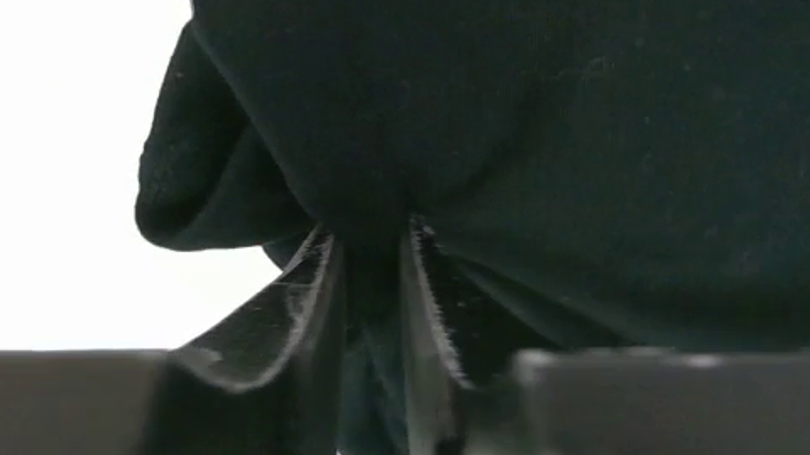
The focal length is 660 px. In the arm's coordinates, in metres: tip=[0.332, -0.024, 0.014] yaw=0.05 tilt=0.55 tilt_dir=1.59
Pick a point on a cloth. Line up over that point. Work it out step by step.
Cloth: at (611, 43)
Where the gripper would land: (372, 230)
Offset right in the picture ≈ 0.048 m
Offset up in the picture ≈ 0.044 m
Picture right, in the arm's axes = (cos(yaw), sin(yaw)) = (cos(0.05), sin(0.05)) = (0.999, 0.050)
Picture up, in the arm's axes = (-sin(yaw), cos(yaw)) = (-0.050, 0.999)
Move = offset right · picture right + offset up · picture up = 0.048 · (0.999, 0.050) + 0.044 · (-0.050, 0.999) = (0.046, 0.046) m
New position = tip + move = (0.332, -0.024) + (0.046, 0.046) = (0.378, 0.022) m
Length of the move = √(0.046² + 0.046²) = 0.065 m
Lined up before moving (within 0.02 m)? 0.065 ≥ 0.02, so no
